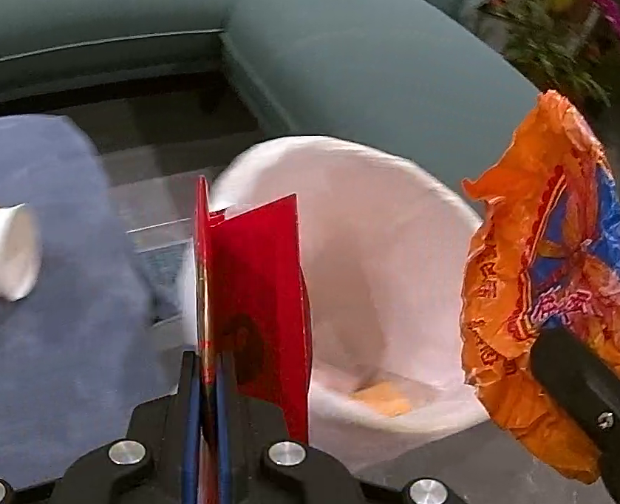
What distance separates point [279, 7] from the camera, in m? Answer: 0.863
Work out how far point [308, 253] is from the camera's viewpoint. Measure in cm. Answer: 46.0
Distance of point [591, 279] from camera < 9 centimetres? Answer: No
